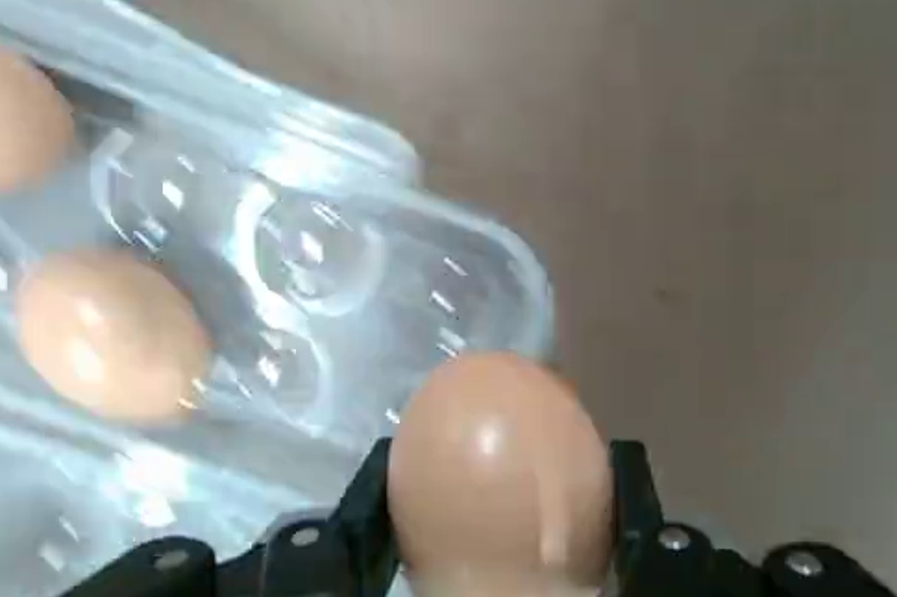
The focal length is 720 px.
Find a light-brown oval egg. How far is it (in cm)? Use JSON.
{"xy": [15, 124], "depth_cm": 20.1}
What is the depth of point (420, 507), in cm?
12.8
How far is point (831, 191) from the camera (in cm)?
23.4
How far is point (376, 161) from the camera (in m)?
0.225
